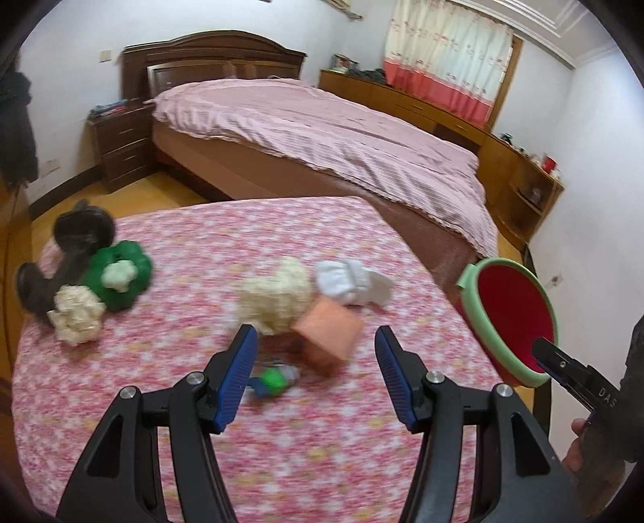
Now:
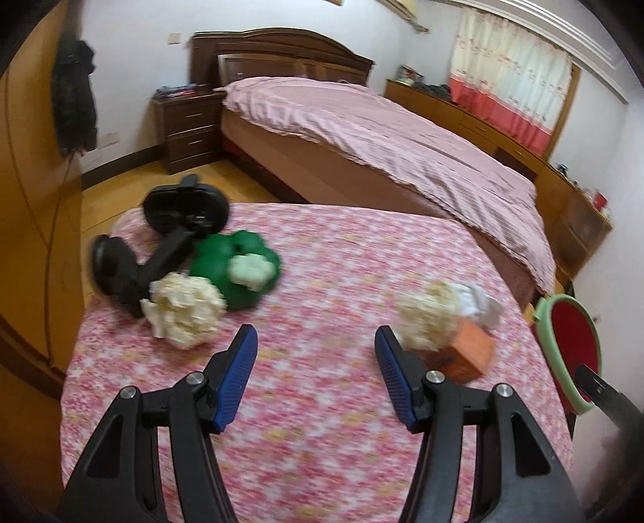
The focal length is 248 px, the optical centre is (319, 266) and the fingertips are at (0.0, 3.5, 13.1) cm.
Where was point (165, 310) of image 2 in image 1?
[60, 316]
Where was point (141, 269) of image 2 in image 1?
[47, 286]
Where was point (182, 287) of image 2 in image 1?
[67, 295]
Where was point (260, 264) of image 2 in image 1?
[125, 269]
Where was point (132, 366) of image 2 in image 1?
[49, 366]
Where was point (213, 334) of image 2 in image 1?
[92, 332]
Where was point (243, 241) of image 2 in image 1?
[122, 251]
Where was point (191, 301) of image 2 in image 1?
[71, 306]
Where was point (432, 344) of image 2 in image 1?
[266, 328]
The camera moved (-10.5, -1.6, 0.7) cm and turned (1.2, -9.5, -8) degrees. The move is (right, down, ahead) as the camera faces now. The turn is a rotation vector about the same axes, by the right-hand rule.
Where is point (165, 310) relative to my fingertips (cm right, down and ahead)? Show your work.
Same point in image 1: (60, 316)
Lens distortion: too large to triangulate
Estimated depth ~ 16.2 cm
Right of the camera ~ -11.8 cm
Down from the camera ~ 3.4 cm
From the fingertips = (right, down, depth) - fingertips = (-11.8, 3.4, 16.2) - (0.0, 3.5, 13.1) = (-11.8, -0.1, 3.1) cm
Would the fingertips close on that exact spot? no
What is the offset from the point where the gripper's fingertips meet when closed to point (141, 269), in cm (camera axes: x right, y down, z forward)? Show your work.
Same point in image 1: (47, 286)
Lens distortion: too large to triangulate
Estimated depth ~ 17.7 cm
Right of the camera ~ -15.6 cm
Down from the camera ~ 0.3 cm
From the fingertips = (right, down, depth) - fingertips = (-15.6, 0.3, 17.7) - (0.0, 3.5, 13.1) = (-15.6, -3.2, 4.6) cm
Would the fingertips close on that exact spot? no
